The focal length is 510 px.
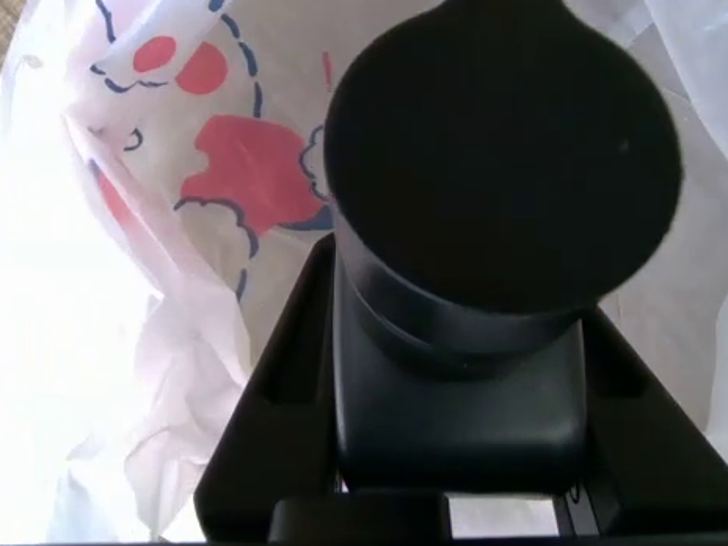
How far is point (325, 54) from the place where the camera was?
17.8 cm

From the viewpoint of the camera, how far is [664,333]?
17.8 centimetres

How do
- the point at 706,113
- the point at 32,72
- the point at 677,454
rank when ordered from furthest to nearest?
the point at 706,113, the point at 32,72, the point at 677,454

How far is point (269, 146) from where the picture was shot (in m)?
0.180

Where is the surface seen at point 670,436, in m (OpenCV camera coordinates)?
(0.045, 0.024, 0.073)

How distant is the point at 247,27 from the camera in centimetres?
17.5

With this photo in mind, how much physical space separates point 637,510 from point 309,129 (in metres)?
0.152

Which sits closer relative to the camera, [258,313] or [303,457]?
[303,457]

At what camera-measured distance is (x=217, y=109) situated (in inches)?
7.01

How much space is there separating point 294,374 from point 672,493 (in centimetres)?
5.7

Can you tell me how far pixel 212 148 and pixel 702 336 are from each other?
183 mm

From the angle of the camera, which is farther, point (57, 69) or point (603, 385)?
point (57, 69)

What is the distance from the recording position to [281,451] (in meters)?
0.072

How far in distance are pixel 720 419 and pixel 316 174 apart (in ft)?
0.530

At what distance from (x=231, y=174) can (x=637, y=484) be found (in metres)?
0.154

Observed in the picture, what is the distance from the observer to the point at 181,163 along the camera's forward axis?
0.179 m

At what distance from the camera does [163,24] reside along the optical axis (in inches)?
4.71

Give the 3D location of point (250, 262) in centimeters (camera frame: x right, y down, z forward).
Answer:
(-4.0, -0.4, 18.3)

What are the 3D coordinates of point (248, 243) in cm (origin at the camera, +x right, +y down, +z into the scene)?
(-4.0, -1.0, 18.2)

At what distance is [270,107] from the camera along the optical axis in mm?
179

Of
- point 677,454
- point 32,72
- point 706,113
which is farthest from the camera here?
point 706,113
